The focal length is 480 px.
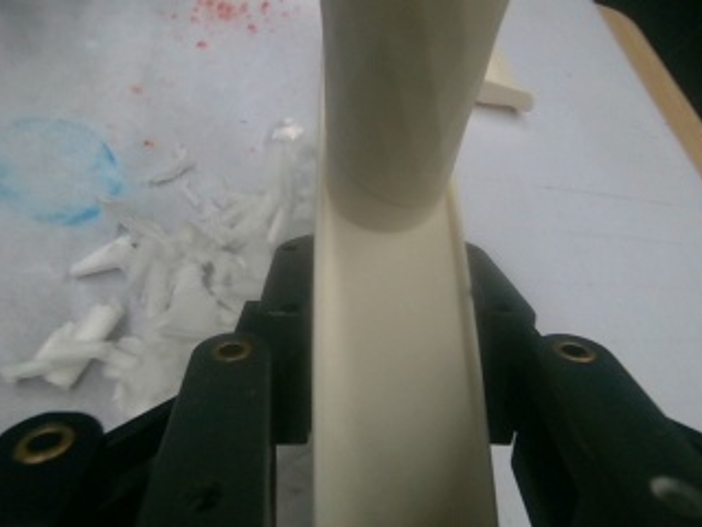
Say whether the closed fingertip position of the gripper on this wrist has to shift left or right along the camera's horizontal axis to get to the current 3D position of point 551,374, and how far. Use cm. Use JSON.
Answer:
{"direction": "right", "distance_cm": 2.3}

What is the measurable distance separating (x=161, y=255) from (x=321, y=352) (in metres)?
0.102

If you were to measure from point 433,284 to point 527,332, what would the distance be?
0.058ft

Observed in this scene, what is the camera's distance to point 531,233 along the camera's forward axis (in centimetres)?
24.1

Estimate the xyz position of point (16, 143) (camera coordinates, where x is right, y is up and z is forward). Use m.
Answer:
(-0.118, 0.042, 0.164)

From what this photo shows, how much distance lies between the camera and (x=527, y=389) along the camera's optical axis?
0.074 m

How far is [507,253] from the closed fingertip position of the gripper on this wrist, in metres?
0.134

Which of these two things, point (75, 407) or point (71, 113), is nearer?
point (75, 407)

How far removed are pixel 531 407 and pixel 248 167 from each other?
154 millimetres

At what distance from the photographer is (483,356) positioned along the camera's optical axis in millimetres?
81

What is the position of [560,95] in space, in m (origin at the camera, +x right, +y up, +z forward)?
(0.140, 0.113, 0.322)

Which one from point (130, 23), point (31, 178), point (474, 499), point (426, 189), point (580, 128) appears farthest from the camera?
point (580, 128)

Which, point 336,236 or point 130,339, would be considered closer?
point 336,236

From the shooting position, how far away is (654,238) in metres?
0.279

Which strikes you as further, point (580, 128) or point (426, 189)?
point (580, 128)

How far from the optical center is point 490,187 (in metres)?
0.247

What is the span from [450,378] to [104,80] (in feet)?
0.619

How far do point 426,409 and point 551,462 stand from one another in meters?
0.019

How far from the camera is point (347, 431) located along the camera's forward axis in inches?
2.85

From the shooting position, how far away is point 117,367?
5.49 inches

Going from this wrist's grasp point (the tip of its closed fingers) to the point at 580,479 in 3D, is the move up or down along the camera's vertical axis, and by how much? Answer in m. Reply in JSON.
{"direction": "down", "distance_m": 0.019}

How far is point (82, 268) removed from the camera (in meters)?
0.150

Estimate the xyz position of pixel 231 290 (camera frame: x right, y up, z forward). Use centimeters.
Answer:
(-4.1, -0.9, 16.1)

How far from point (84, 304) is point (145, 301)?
0.059ft

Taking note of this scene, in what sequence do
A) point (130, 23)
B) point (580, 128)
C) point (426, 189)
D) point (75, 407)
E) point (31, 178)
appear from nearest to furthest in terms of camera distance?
point (426, 189), point (75, 407), point (31, 178), point (130, 23), point (580, 128)

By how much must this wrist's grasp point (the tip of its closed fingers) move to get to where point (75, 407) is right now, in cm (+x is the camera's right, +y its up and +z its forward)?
(-8.3, -3.4, 1.9)

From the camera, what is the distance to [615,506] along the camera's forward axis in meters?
0.049
